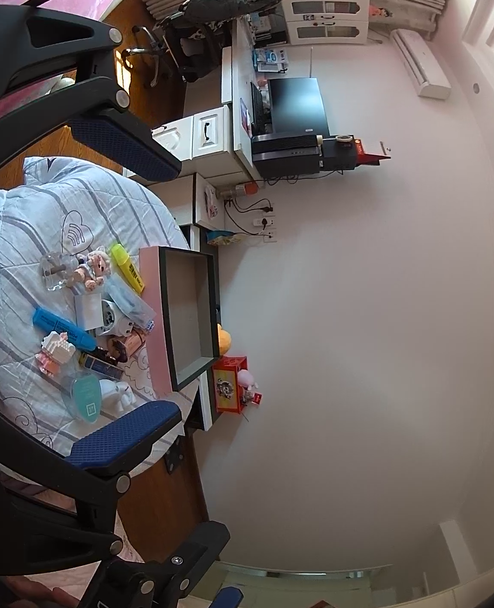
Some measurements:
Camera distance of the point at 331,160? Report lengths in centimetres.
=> ~128cm
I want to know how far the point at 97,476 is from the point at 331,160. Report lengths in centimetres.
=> ~158cm
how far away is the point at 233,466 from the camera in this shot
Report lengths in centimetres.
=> ~185cm
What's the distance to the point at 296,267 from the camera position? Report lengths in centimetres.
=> ~162cm
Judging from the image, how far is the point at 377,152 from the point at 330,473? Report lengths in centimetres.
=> ~223cm
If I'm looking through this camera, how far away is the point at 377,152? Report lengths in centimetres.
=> ~119cm
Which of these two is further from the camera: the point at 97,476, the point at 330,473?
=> the point at 330,473
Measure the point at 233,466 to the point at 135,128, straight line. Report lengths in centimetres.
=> ~225cm
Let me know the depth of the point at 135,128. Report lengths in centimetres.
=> ~7cm
